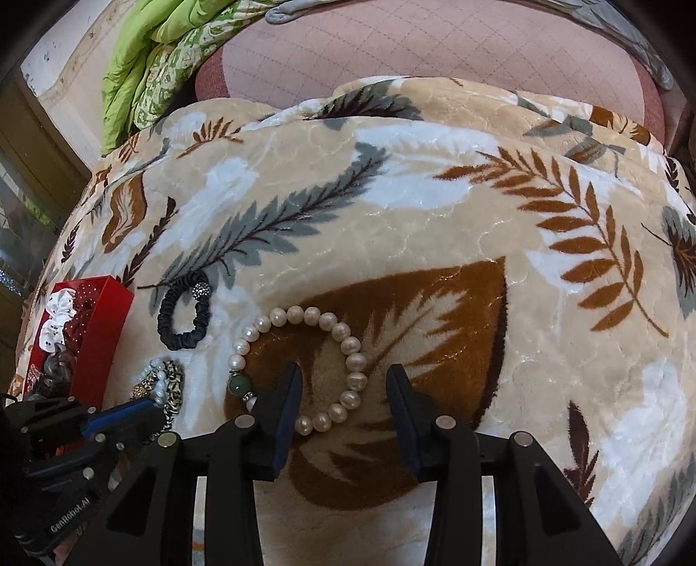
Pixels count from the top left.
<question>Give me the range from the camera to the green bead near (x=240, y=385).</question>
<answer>About 0.127 m.</answer>
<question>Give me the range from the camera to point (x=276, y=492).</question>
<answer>About 0.103 m.</answer>
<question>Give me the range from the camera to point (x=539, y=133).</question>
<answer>About 0.161 m.</answer>
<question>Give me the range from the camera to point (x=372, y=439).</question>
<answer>About 0.112 m.</answer>
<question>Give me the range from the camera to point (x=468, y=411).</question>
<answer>About 0.105 m.</answer>
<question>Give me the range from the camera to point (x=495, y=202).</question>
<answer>About 0.145 m.</answer>
